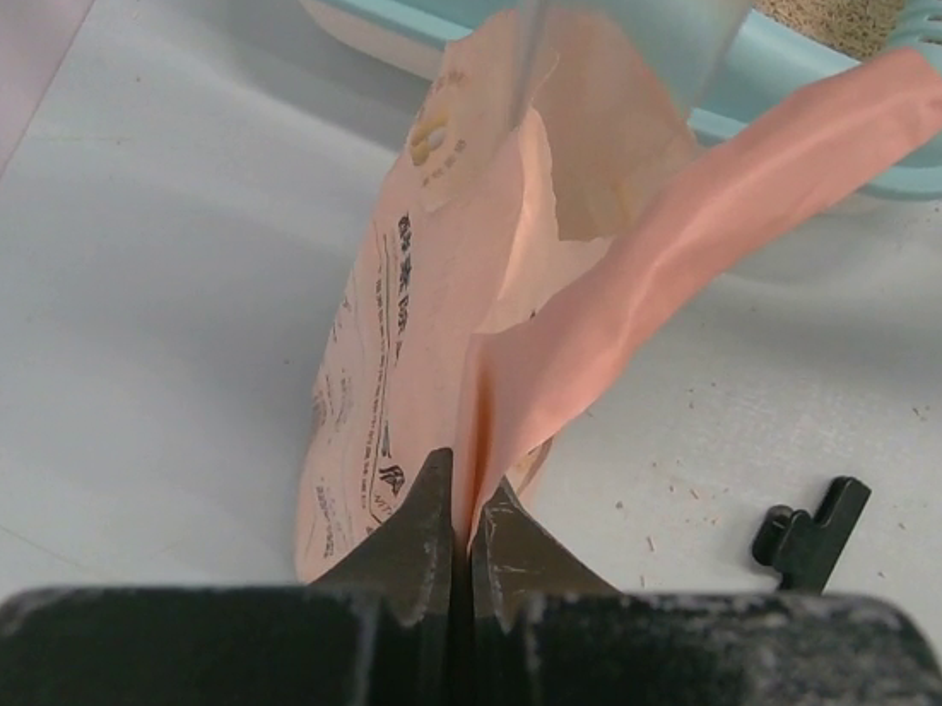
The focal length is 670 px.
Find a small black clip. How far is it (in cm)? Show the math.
Location: (797, 544)
Edges: (769, 511), (843, 548)
Size in pixels = √((843 − 769)² + (548 − 511)²) = 83 px
Physical size ≈ 4.4 cm
Depth = focal length × physical size ÷ size in pixels = 670 × 4.4 ÷ 83 = 35.5 cm
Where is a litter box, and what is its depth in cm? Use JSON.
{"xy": [394, 14], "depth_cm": 34.4}
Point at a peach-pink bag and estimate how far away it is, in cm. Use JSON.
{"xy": [530, 250], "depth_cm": 14.2}
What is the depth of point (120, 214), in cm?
43.3
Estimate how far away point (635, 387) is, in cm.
39.9
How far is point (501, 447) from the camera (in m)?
0.10
